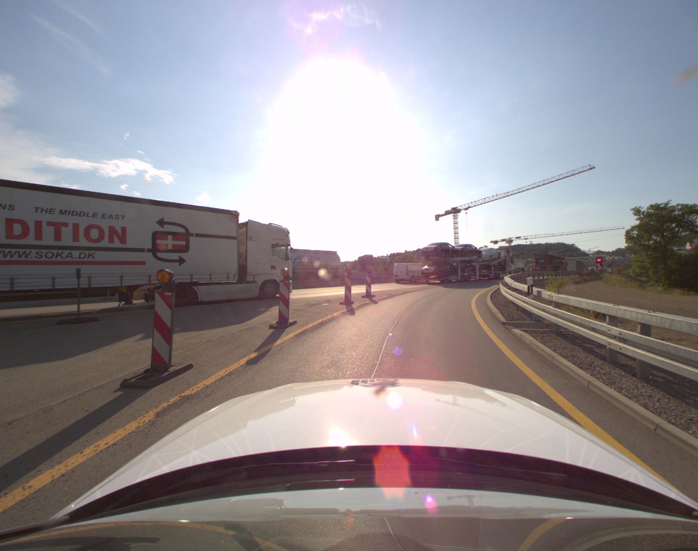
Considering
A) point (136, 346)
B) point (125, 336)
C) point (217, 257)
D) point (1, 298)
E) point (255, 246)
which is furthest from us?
point (255, 246)

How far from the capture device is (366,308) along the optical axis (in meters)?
10.9

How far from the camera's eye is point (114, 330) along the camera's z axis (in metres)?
7.53

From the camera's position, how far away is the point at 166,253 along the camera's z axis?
38.5 ft

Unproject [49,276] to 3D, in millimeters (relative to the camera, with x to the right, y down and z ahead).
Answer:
(-9087, 8, 9742)

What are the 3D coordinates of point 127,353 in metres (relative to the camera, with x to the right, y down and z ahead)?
(-3.87, 1.35, 5.54)

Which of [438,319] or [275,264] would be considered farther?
[275,264]

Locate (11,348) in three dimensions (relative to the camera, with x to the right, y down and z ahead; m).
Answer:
(-6.23, 1.32, 6.03)

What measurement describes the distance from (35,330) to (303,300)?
8.28 meters

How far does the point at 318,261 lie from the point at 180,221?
1799 centimetres

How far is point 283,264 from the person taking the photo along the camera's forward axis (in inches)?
598

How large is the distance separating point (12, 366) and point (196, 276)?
7.69m

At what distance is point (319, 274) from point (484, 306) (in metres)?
20.3

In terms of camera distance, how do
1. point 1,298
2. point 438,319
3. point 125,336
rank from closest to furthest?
point 125,336 → point 438,319 → point 1,298

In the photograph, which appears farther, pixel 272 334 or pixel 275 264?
pixel 275 264

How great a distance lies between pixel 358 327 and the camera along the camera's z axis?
24.5 ft

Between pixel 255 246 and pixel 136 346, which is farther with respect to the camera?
pixel 255 246

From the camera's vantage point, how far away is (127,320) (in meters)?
8.85

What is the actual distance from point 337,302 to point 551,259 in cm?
5477

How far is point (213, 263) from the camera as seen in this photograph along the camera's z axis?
12.9m

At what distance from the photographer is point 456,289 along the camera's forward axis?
1957 cm

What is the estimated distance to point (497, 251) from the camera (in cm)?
3556

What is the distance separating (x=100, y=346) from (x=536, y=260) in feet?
206
